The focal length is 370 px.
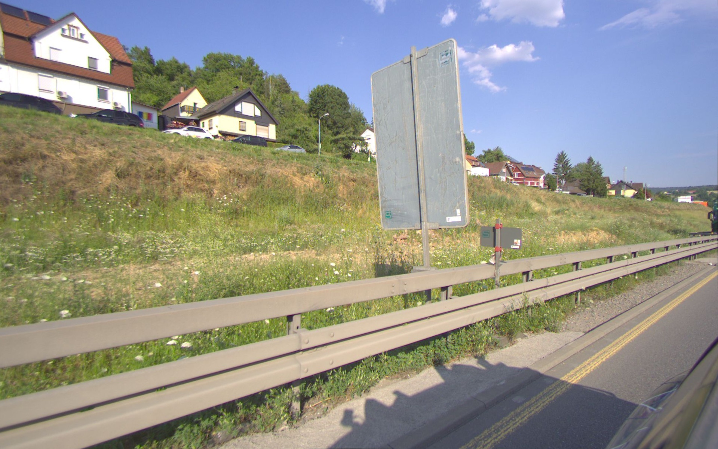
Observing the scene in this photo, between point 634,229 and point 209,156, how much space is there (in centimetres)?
2866

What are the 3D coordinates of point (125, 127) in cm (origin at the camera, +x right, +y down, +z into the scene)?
(-1449, -563, 2352)

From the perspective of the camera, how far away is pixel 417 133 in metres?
4.50

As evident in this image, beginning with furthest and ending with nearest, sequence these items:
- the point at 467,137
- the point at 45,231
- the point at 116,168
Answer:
the point at 116,168
the point at 45,231
the point at 467,137

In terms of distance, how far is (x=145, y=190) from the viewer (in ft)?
56.4

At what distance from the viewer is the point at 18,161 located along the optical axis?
49.1 ft

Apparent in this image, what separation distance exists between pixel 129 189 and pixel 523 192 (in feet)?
173

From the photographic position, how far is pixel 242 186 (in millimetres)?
22718

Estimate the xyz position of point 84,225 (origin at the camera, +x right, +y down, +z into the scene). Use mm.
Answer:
(-9196, 175, 12672)

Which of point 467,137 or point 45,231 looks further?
point 45,231

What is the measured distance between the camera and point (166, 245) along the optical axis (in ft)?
35.8

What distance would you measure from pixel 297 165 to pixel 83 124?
1300 centimetres

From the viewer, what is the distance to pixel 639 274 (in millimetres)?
9006

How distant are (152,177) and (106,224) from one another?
5269mm

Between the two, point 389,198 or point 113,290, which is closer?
point 389,198

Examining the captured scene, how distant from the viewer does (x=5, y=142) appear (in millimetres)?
15046

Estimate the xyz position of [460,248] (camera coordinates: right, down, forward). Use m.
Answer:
(2.34, 0.59, 8.19)

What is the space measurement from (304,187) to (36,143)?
14435 mm

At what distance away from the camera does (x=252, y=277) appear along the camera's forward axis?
5.94 m

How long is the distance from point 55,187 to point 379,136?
16238 millimetres

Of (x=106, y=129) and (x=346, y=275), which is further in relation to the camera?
(x=106, y=129)

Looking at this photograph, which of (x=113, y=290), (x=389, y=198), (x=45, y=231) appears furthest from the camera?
(x=45, y=231)

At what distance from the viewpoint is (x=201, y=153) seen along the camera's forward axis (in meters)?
23.3
